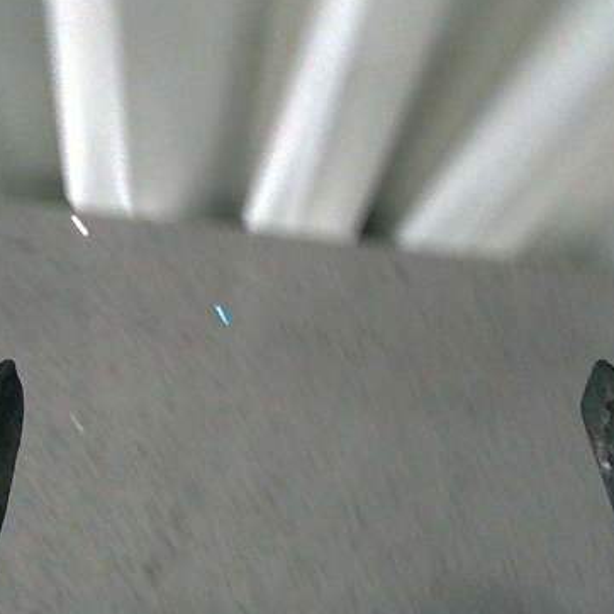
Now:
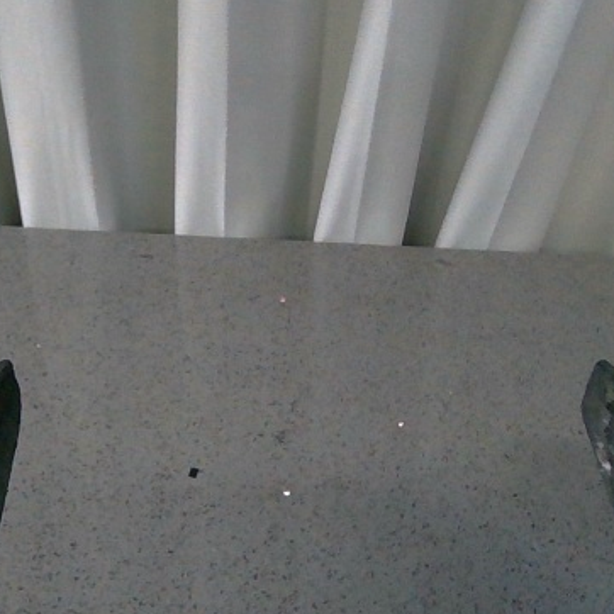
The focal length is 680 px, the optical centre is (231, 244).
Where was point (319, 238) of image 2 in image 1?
[254, 222]
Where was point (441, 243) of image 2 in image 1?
[405, 238]
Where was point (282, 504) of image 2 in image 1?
out of view
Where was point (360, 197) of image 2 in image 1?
[306, 192]
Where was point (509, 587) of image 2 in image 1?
out of view
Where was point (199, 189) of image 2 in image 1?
[92, 166]
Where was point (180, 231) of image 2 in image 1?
[73, 202]
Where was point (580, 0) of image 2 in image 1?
out of view
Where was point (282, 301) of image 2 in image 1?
[187, 334]
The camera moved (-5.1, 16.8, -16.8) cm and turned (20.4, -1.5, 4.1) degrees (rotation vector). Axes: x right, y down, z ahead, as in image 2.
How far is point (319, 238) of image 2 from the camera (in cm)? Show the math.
In image 1: (254, 222)
Lens distortion: small
With the camera's turn undone = (254, 222) rotated by (-20.4, 1.5, -4.1) degrees = (281, 470)
Shift in y = 470 − 238 = 232 px
Pixels from centre = 470 − 244 = 226 px
Depth = (focal length × move down − pixels from centre × move ahead) / shift = (680 × 16.8 − 226 × (-16.8)) / 232 = (11424 − (-3796.8)) / 232 = 15220.8 / 232 = 65.6 cm
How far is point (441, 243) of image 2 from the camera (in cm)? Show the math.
In image 1: (405, 238)
Lens distortion: small
With the camera's turn undone = (405, 238) rotated by (-20.4, 1.5, -4.1) degrees = (444, 476)
Shift in y = 476 − 243 = 233 px
Pixels from centre = 476 − 244 = 232 px
Depth = (focal length × move down − pixels from centre × move ahead) / shift = (680 × 16.8 − 232 × (-16.8)) / 233 = (11424 − (-3897.6)) / 233 = 15321.6 / 233 = 65.8 cm
